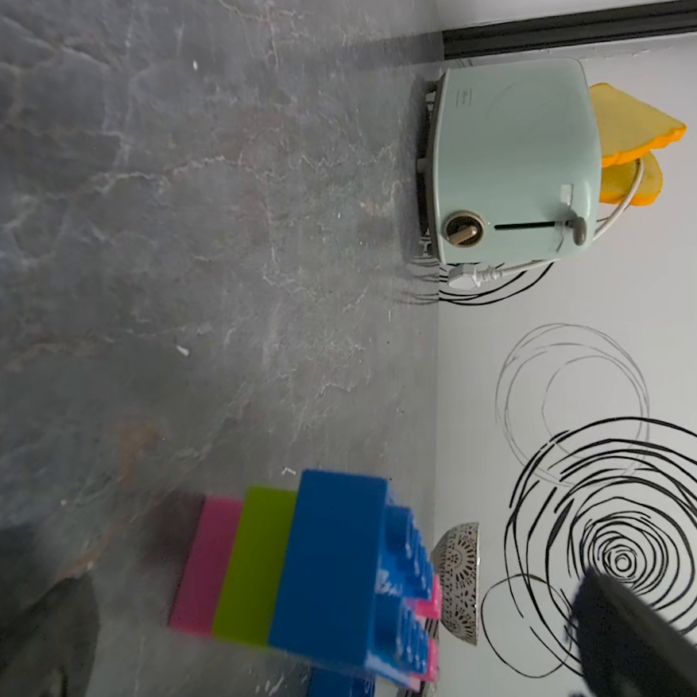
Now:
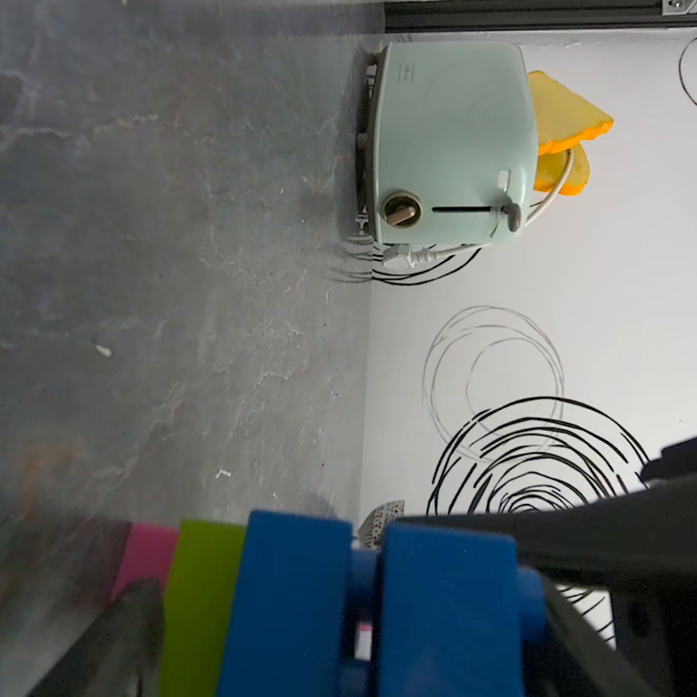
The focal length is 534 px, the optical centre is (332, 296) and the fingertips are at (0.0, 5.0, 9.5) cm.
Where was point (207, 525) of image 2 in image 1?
[267, 491]
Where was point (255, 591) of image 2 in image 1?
[301, 538]
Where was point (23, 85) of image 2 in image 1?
[120, 141]
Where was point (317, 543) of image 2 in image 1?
[362, 498]
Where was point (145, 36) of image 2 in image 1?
[213, 93]
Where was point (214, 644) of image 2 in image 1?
[271, 587]
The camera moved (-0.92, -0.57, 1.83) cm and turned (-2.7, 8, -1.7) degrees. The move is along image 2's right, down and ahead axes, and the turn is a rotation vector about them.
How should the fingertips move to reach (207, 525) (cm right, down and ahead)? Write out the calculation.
In image 1: (267, 491)
Lens distortion: small
Corrected for the turn = (267, 491) rotated by (2.7, -8, 1.7) degrees = (186, 465)
Shift in y = 465 - 525 = -60 px
Pixels from centre = 465 - 296 = 169 px
Depth = (focal length * move down - pixels from centre * move ahead) / shift = (534 * (-0.57) - 169 * 1.83) / (-60) = (-304.38 - 309.27) / (-60) = -613.65 / (-60) = 10.2 cm
Right of the camera: about -2.4 cm
Down from the camera: about 4.1 cm
Offset = (right, down, depth) - fingertips = (-2.4, 4.1, 10.2) - (0.0, 5.0, 9.5) = (-2.4, -0.9, 0.7) cm
Between the fingers? maybe
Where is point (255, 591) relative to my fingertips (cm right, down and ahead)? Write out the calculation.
In image 1: (301, 538)
Lens distortion: small
Corrected for the turn = (301, 538) rotated by (2.7, -8, 1.7) degrees = (220, 510)
Shift in y = 510 - 591 = -81 px
Pixels from centre = 510 - 296 = 214 px
Depth = (focal length * move down - pixels from centre * move ahead) / shift = (534 * (-0.57) - 214 * 1.83) / (-81) = (-304.38 - 391.62) / (-81) = -696 / (-81) = 8.6 cm
Right of the camera: about -1.2 cm
Down from the camera: about 4.4 cm
Offset = (right, down, depth) - fingertips = (-1.2, 4.4, 8.6) - (0.0, 5.0, 9.5) = (-1.2, -0.6, -0.9) cm
Between the fingers? yes
